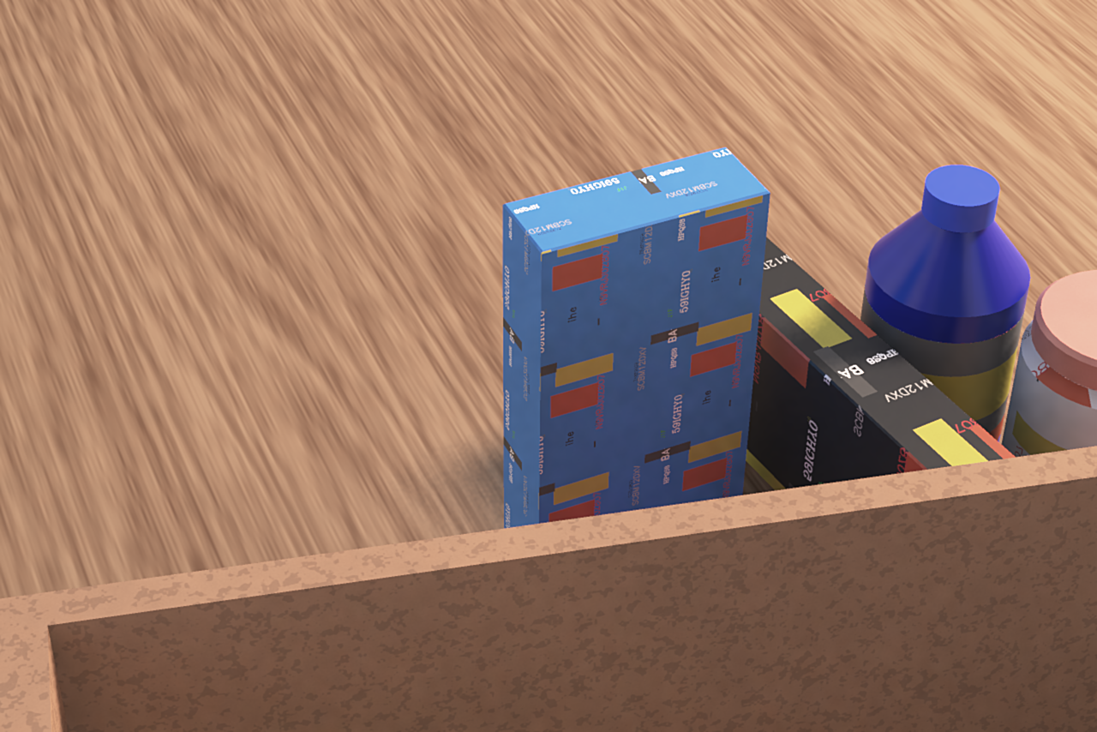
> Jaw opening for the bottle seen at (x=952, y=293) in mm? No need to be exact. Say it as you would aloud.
Sixty-five millimetres.
